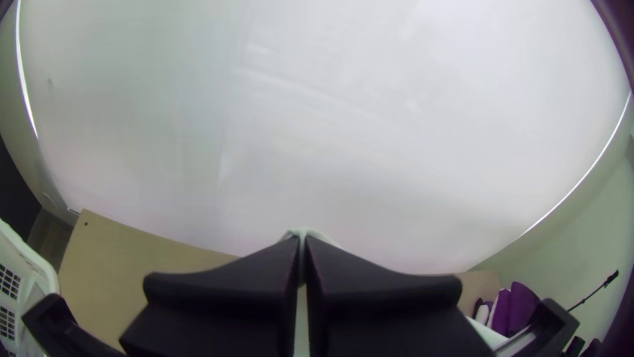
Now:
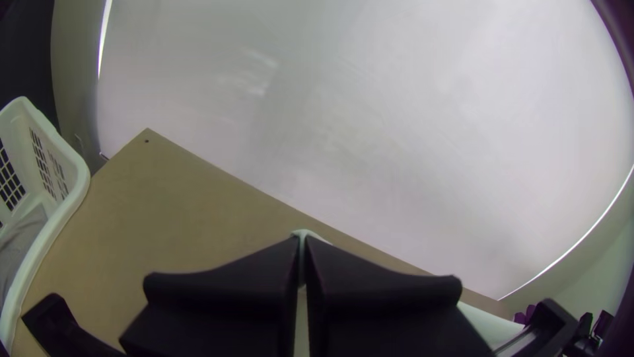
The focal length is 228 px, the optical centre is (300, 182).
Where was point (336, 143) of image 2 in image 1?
[259, 168]
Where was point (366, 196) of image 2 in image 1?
[310, 207]
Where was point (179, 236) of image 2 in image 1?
[134, 311]
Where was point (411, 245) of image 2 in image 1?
[375, 237]
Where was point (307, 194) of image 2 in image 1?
[250, 216]
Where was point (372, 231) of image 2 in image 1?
[328, 234]
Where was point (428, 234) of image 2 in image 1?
[390, 225]
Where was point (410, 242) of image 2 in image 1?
[373, 235]
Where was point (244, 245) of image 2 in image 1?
hidden
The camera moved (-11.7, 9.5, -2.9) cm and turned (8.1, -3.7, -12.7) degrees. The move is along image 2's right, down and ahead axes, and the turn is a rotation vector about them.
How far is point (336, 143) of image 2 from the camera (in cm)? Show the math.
Same point in image 1: (259, 168)
Lens distortion: small
Without the rotation = (259, 168) rotated by (-8.1, 3.7, 12.7) degrees = (274, 193)
Shift in x = 274 - 336 = -62 px
Pixels from centre = 274 - 300 = -26 px
Depth = (focal length * move right - pixels from centre * move ahead) / shift = (228 * (-11.7) - (-26) * (-2.9)) / (-62) = (-2667.6 - 75.4) / (-62) = -2743 / (-62) = 44.2 cm
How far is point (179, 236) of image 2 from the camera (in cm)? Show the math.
Same point in image 1: (134, 311)
Lens distortion: too large to triangulate
Depth by eye: about 24.4 cm
